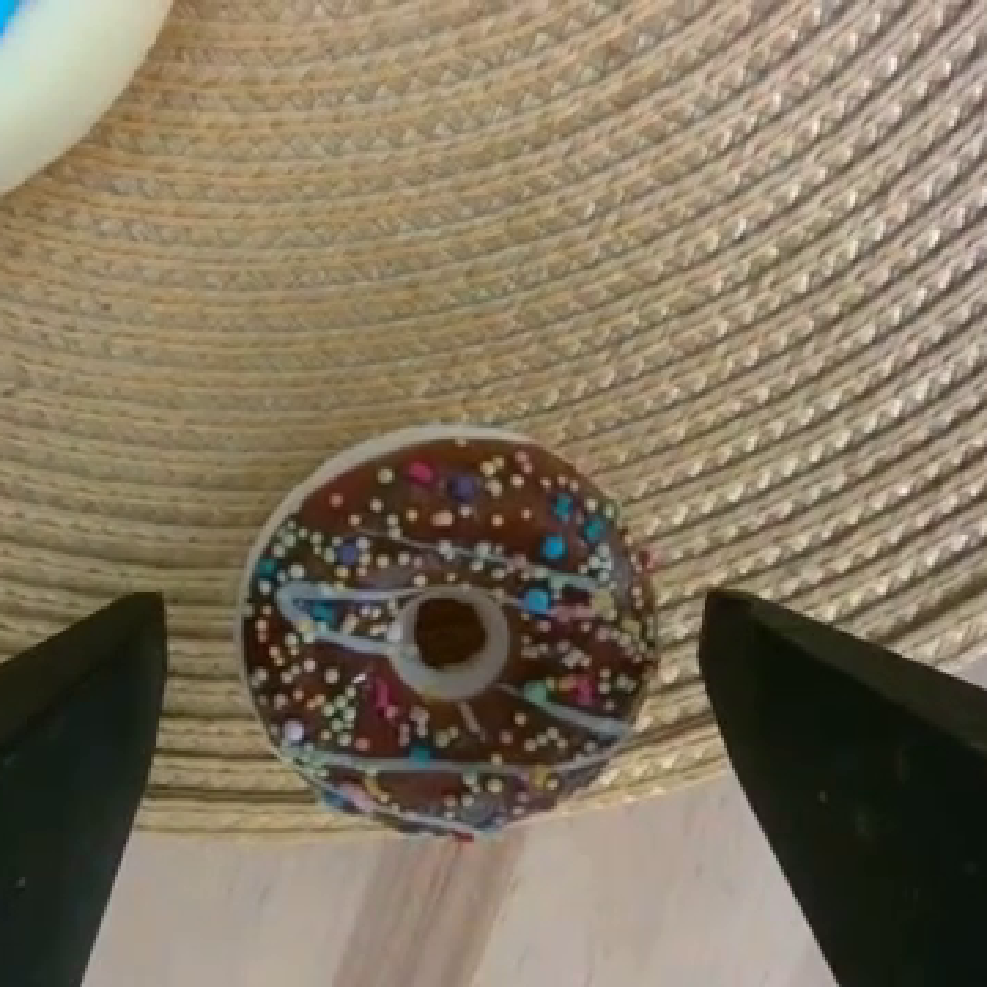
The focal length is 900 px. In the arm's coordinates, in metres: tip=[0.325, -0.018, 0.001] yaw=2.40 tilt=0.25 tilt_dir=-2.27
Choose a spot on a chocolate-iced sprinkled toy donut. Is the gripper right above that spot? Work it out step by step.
Chocolate-iced sprinkled toy donut: at (445, 626)
Where the gripper would land: (458, 641)
Error right in the picture ≈ -0.002 m
Error up in the picture ≈ 0.004 m
Picture right, in the arm's axes = (cos(yaw), sin(yaw)) = (cos(2.40), sin(2.40)) = (-0.737, 0.675)
Picture up, in the arm's axes = (-sin(yaw), cos(yaw)) = (-0.675, -0.737)
Move = error right · picture right + error up · picture up = -0.002 · (-0.737, 0.675) + 0.004 · (-0.675, -0.737) = (-0.001, -0.004) m
Goal = tip + move = (0.325, -0.018) + (-0.001, -0.004) = (0.324, -0.022) m
Distance to move = √((-0.001)² + (-0.004)²) = 0.004 m
Lined up (within 0.02 m)? 0.004 < 0.02, so yes
